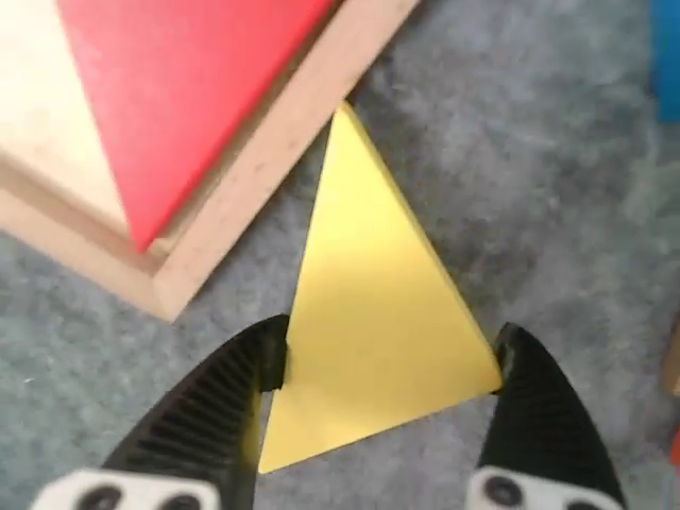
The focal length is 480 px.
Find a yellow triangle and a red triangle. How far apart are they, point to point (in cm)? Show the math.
Yellow triangle: pixel (390, 350), depth: about 11.1 cm
Red triangle: pixel (173, 71), depth: about 9.2 cm
Offset in the image plane: about 7.2 cm
Depth offset = 11.1 - 9.2 = 1.9 cm
Straight-line distance = sqrt(offset in the image plane^2 + depth offset^2) = sqrt(7.2^2 + 1.9^2) = 7.4 cm
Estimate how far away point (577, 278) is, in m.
0.119
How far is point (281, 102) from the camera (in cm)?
9.4
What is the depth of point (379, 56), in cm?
9.6
